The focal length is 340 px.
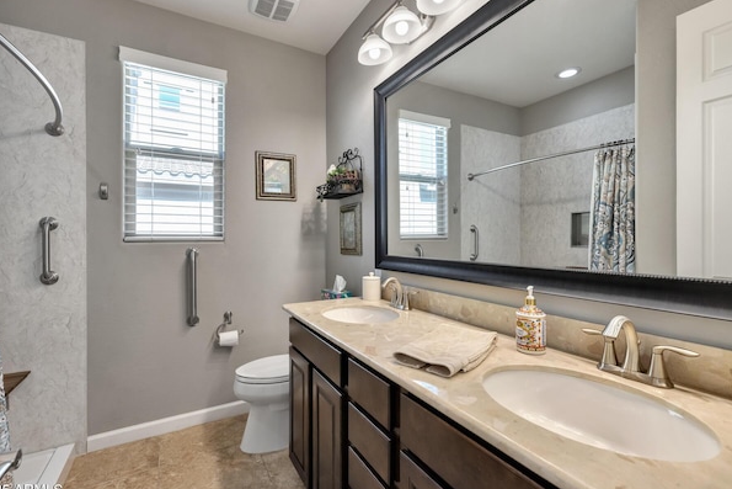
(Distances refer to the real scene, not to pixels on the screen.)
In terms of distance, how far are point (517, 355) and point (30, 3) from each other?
2936 mm

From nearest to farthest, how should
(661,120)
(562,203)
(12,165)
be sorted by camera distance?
(661,120)
(562,203)
(12,165)

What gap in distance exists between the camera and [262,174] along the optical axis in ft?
8.04

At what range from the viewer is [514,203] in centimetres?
126

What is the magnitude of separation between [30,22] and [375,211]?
2.15 meters

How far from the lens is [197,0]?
82.2 inches

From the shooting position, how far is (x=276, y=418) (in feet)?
6.60

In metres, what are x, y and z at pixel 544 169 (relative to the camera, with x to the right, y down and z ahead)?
(0.61, -0.25, 1.14)

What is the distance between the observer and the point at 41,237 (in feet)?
6.05

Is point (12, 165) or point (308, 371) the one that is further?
point (12, 165)

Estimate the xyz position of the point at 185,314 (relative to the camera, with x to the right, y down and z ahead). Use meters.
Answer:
(-1.19, 0.46, 2.22)

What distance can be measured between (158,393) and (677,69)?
2.85m

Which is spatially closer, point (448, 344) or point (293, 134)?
point (448, 344)

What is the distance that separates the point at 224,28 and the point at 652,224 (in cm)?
267

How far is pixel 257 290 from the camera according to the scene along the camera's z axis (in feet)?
8.01

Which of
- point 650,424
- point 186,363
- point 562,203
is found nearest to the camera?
point 650,424

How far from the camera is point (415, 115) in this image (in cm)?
176

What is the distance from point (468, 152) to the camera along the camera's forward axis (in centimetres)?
145

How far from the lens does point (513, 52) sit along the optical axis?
1.27 meters

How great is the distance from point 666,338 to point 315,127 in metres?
2.45

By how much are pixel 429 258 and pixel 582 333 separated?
0.77 metres

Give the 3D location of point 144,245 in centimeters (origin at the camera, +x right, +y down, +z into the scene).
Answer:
(-138, 1, 212)

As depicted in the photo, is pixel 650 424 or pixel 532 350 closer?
pixel 650 424
